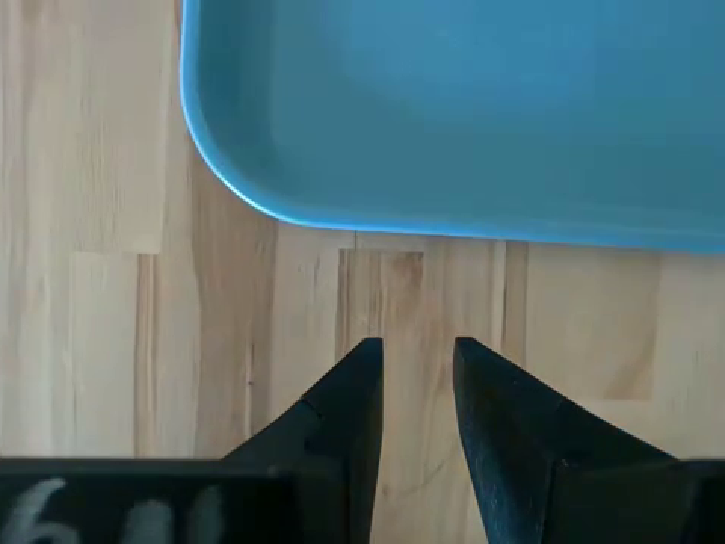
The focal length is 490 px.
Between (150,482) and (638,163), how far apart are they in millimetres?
289

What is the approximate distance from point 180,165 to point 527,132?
0.590 ft

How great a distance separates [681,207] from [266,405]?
0.249 m

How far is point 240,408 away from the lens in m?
0.252

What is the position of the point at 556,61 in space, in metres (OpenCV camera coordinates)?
(0.104, -0.112, 0.257)

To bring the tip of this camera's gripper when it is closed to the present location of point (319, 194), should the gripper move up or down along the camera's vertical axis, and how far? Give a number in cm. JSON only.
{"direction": "up", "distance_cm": 5.9}

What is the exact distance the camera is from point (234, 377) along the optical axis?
0.825ft

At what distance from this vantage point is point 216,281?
9.84 inches

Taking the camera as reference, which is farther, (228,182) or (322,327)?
(322,327)

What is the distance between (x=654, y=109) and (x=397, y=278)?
0.554 ft

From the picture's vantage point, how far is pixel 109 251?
0.247 m

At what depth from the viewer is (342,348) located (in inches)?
10.00

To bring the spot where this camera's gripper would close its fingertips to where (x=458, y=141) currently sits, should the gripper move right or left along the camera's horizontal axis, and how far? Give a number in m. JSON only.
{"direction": "right", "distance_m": 0.036}

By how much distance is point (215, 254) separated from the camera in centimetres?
25.0

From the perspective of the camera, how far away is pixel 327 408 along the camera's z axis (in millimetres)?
71

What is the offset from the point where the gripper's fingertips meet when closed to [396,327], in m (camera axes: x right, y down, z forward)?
(0.004, 0.009, 0.146)

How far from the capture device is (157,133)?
247mm

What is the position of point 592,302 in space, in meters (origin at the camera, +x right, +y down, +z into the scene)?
(0.125, 0.017, 0.261)

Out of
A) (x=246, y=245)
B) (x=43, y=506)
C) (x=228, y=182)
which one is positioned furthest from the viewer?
(x=246, y=245)

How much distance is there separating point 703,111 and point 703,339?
127mm

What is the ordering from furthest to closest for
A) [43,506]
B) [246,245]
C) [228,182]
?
1. [246,245]
2. [228,182]
3. [43,506]

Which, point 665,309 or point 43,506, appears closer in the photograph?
point 43,506

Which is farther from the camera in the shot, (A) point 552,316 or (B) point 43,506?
(A) point 552,316

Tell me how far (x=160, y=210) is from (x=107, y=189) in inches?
1.08

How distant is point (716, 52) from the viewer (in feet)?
0.860

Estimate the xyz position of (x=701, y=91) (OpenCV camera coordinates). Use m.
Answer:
(0.187, -0.100, 0.262)

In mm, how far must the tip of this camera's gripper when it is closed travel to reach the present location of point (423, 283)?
148
